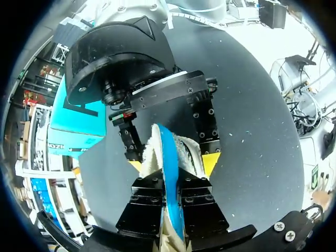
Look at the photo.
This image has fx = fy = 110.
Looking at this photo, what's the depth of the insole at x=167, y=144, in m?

It's roughly 0.098m from the lens.

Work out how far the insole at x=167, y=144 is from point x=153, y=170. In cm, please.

Just about 4.7cm.

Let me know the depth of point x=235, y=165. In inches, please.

It's about 4.8in away.

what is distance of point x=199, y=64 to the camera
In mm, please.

Its depth is about 164mm.

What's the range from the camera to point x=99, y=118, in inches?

About 9.6in from the camera.

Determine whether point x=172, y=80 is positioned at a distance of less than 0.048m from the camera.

no

